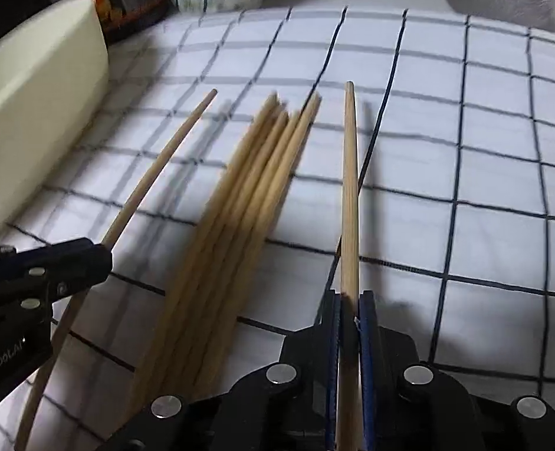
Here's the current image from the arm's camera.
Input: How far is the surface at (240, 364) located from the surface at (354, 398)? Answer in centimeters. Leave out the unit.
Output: 5.2
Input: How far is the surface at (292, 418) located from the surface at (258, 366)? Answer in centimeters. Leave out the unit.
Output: 7.1
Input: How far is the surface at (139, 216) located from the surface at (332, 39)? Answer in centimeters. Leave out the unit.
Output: 17.7
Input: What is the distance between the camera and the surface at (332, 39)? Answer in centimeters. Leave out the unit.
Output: 23.6
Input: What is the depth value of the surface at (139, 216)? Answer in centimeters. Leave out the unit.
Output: 19.4
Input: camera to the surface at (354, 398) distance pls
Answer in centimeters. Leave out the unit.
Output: 10.2
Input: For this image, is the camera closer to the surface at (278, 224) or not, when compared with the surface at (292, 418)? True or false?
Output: False
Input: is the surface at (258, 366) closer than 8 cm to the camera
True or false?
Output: False
